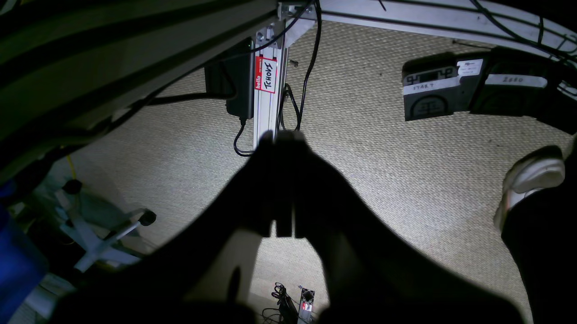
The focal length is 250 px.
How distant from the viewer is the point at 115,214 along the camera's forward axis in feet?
4.214

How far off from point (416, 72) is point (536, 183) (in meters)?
0.396

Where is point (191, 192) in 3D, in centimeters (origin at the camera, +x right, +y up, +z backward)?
(-40.1, -12.5, -101.4)

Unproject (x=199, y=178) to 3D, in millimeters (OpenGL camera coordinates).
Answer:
(-346, -62, -950)

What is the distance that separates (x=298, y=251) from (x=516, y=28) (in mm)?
927

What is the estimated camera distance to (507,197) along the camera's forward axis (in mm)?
619

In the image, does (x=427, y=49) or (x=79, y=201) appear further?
(x=79, y=201)

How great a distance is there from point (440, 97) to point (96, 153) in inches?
48.42

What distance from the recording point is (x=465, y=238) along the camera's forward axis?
766mm

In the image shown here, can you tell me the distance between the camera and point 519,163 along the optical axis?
585 mm

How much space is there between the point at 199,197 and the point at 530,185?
1.039 m

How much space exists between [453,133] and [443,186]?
0.163 meters

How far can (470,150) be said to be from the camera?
0.605m

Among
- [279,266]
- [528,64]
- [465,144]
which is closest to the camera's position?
[528,64]

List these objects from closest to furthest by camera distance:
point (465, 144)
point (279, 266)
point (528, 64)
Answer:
point (528, 64) < point (465, 144) < point (279, 266)

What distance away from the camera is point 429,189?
69.6cm

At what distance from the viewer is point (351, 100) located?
0.606 metres

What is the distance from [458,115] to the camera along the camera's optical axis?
0.564 meters

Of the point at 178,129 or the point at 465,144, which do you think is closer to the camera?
the point at 465,144

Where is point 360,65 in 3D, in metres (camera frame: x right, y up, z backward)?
(0.162, 0.219, -0.556)

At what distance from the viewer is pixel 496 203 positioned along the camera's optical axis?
0.670 meters

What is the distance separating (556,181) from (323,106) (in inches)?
21.44
